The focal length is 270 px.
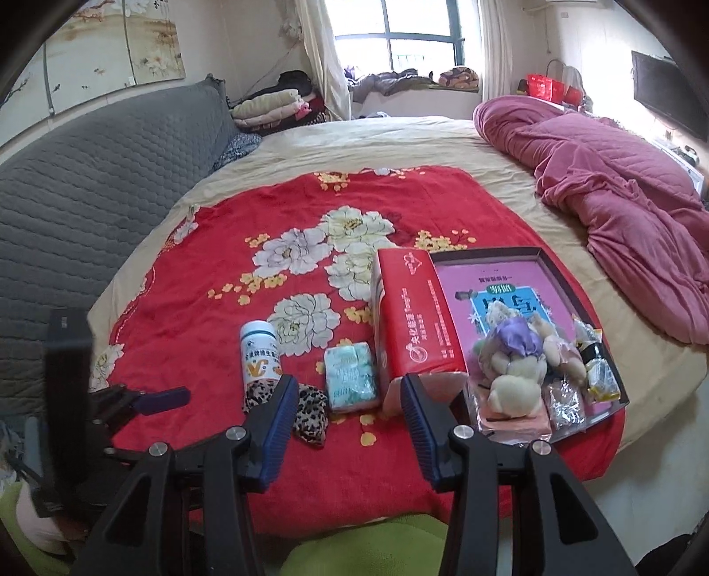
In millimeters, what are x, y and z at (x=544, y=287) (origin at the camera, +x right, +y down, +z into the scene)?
(310, -36, 357)

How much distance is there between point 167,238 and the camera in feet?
2.107

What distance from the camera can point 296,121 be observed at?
1.560m

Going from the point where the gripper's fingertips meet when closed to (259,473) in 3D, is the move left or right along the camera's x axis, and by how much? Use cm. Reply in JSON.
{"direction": "left", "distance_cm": 2.8}

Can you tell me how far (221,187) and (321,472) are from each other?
3.267ft

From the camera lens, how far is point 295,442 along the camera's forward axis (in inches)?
9.93

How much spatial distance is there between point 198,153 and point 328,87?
152.7 cm

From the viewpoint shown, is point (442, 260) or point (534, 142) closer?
point (442, 260)

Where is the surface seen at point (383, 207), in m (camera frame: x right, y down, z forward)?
(0.072, -0.229, 0.574)

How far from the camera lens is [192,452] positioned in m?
0.069

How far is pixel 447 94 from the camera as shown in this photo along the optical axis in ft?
6.856

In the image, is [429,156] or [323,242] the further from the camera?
[429,156]

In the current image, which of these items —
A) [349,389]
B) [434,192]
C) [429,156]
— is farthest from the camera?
[429,156]

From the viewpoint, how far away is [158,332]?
0.403 m

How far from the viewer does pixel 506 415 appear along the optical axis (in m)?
0.213

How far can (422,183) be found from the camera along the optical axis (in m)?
0.628

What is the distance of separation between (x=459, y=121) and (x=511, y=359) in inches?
68.41

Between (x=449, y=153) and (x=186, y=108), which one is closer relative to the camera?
(x=449, y=153)

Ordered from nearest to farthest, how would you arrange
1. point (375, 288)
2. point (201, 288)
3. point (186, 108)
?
1. point (375, 288)
2. point (201, 288)
3. point (186, 108)

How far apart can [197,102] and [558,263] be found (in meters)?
1.802

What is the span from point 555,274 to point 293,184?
65.0cm

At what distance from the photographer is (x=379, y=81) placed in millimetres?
2037

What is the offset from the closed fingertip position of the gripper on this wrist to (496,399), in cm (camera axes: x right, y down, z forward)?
(12.7, 4.3, 7.8)

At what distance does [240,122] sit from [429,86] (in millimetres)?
1977

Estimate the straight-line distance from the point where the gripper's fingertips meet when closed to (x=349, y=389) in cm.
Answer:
15.1

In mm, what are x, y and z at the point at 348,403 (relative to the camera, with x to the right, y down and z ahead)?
(-3, 96, 268)

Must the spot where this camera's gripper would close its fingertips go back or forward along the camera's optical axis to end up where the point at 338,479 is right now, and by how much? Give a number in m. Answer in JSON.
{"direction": "forward", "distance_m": 0.091}
